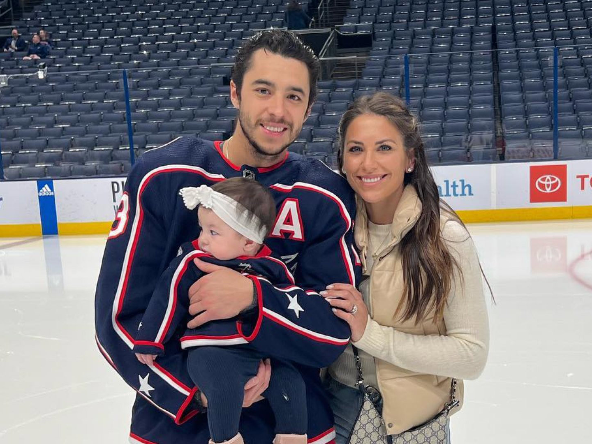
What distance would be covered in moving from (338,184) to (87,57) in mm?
12151

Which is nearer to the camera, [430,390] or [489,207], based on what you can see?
[430,390]

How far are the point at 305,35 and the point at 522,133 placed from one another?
4.87 meters

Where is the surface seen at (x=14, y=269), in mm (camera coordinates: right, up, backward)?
(-2797, -472, -7265)

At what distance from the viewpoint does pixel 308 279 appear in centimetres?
148

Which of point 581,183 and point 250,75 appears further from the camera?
point 581,183

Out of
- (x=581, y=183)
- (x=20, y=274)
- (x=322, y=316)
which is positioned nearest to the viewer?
(x=322, y=316)

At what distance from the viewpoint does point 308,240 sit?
1477 millimetres

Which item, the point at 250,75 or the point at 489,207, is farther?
the point at 489,207

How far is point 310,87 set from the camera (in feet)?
5.17

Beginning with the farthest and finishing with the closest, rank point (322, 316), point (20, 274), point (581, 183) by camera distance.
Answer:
1. point (581, 183)
2. point (20, 274)
3. point (322, 316)

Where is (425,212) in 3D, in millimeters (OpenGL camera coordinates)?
(270, 19, -1535)

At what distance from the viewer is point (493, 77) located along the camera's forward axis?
29.1 feet

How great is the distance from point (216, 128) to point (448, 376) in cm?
795

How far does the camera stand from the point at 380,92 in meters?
1.65

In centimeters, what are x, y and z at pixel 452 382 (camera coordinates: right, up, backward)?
(35, -35, -162)

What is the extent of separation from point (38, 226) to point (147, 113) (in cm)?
201

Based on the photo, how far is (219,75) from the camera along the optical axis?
9561mm

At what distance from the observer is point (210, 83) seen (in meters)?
9.65

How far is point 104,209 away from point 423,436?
8016 millimetres

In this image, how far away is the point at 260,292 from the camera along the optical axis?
137 cm

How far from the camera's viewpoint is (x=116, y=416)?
3515 mm

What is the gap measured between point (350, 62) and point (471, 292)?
25.2 feet
